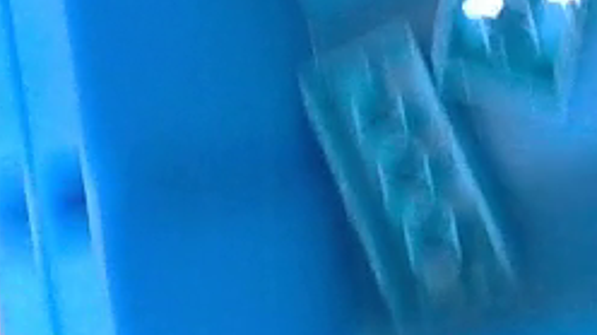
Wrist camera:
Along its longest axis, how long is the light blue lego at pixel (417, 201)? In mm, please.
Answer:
71mm
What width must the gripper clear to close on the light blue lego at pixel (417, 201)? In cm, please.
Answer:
3.2cm
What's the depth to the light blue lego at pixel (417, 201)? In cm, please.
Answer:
23.1cm
